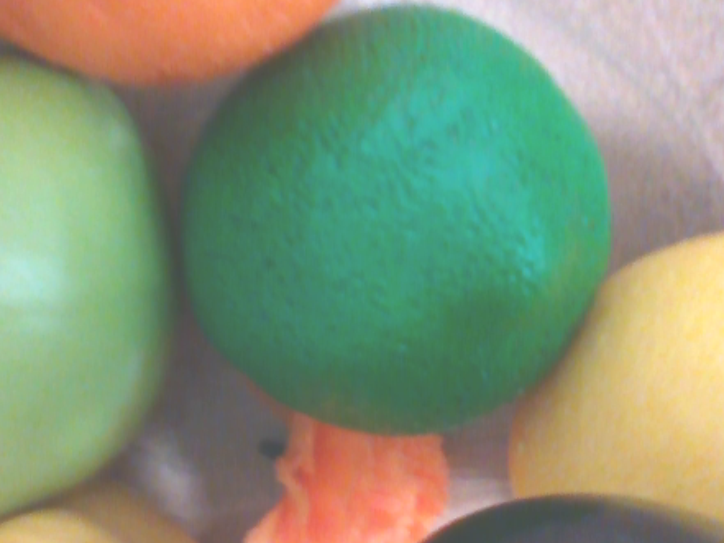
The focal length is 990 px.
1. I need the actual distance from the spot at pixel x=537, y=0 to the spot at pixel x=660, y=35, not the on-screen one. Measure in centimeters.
I'd say 2.6 centimeters.
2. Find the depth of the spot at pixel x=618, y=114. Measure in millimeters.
Somewhere near 211 millimeters.
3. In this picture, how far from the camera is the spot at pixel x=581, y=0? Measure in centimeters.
The camera is 21.0 centimeters from the spot at pixel x=581, y=0.
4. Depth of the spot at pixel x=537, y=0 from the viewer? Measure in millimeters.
I'd say 209 millimeters.
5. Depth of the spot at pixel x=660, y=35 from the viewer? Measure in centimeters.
Roughly 21.0 centimeters.
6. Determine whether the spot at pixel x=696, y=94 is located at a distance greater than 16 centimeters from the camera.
yes
